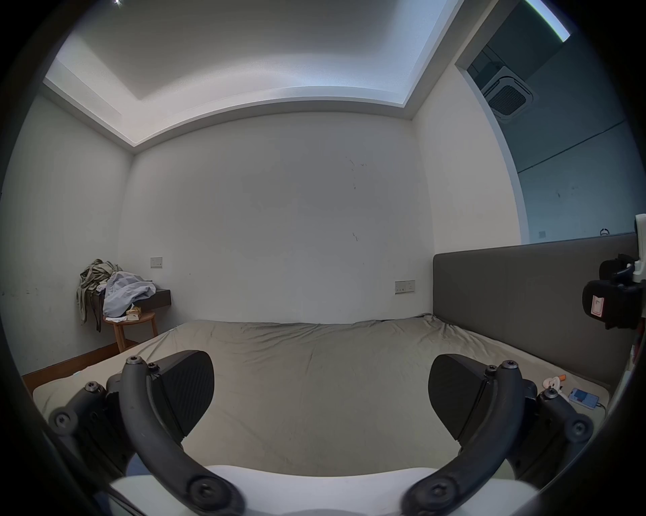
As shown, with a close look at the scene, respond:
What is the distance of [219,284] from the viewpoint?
1.376m

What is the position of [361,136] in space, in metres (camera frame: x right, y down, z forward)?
(0.334, -1.090, 1.450)

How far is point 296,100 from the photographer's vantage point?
4.258 feet

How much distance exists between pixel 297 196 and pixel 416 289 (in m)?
1.192

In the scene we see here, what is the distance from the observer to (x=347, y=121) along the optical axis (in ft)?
4.769

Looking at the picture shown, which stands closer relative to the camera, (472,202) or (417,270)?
(472,202)

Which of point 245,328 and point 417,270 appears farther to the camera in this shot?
point 417,270

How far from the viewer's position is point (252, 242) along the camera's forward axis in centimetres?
139.7

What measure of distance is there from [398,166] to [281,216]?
1.077 metres

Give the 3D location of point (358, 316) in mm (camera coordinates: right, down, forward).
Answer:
(264, 433, 1398)

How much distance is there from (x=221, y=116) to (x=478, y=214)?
225.5 cm

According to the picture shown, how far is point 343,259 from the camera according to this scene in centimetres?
140.9

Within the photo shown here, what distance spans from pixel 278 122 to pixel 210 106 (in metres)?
0.804

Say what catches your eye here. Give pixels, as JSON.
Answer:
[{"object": "wooden stool", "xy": [147, 317]}]

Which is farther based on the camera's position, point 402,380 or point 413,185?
point 413,185

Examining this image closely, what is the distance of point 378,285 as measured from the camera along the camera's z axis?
1408 millimetres

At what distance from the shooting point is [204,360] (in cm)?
8.2

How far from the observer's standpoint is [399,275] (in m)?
1.413
